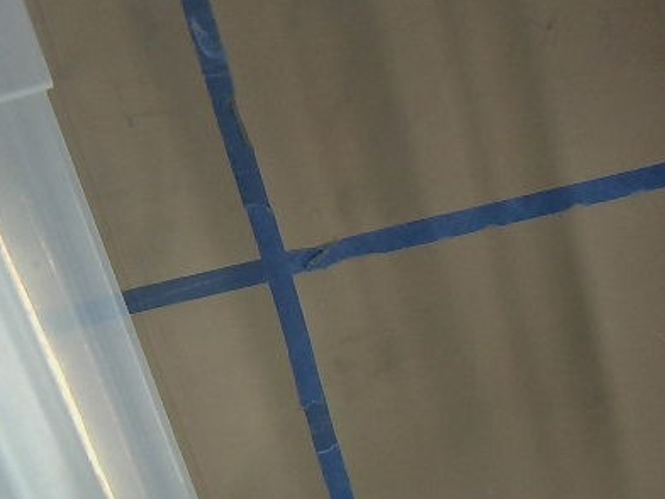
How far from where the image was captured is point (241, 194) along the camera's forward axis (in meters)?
0.31

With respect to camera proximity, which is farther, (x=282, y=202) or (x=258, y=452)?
(x=258, y=452)

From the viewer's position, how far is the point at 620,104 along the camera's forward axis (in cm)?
29.4

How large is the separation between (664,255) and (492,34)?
4.46 inches

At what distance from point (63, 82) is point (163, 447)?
0.492 ft

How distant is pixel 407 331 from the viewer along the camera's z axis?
1.058 ft

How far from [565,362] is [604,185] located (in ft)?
0.25

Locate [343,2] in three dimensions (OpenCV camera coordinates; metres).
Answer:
(0.004, -0.089, 0.288)

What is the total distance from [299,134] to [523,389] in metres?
0.14

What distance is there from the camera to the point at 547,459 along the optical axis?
1.106 ft

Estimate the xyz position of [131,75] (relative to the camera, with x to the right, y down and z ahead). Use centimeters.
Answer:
(-7.3, -6.3, 29.8)

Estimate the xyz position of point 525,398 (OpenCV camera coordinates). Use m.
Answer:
(0.082, 0.063, 0.329)

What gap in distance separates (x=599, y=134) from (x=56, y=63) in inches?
8.00

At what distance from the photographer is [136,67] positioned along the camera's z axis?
297 millimetres

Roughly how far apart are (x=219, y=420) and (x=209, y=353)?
30 mm

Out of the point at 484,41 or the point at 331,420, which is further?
the point at 331,420

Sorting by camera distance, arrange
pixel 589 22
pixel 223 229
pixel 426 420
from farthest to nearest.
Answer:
pixel 426 420 > pixel 223 229 > pixel 589 22

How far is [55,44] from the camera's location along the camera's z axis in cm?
29.6

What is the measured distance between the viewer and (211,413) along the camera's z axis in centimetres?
33.5

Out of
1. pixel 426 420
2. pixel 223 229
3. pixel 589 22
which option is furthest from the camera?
pixel 426 420

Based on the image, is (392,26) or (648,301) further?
(648,301)

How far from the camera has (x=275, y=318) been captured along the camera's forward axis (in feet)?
1.06

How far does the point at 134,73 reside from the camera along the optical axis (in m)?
0.30
